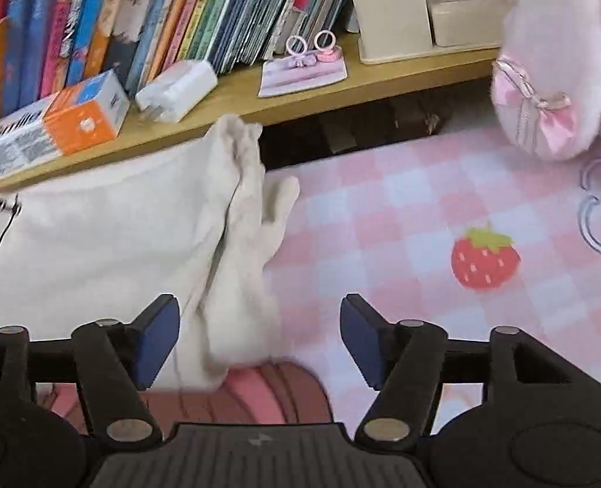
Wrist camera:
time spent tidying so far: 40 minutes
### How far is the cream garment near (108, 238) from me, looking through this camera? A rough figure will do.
10 in

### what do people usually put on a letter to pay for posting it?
a stamp

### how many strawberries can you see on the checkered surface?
one

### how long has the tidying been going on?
40 minutes

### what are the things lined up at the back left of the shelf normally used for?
reading

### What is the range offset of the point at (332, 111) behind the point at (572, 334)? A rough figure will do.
5 in

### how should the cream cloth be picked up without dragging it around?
pinch a raised fold and lift

